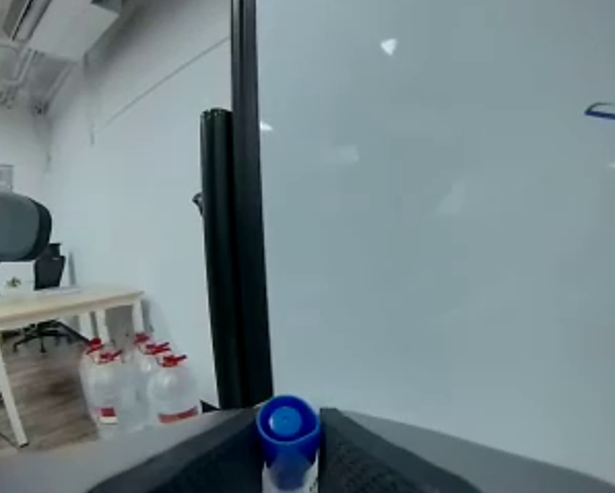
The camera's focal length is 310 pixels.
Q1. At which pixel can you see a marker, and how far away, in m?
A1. (287, 444), 0.09 m

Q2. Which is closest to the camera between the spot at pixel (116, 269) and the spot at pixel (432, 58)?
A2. spot at pixel (432, 58)

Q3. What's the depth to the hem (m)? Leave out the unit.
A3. hem not visible

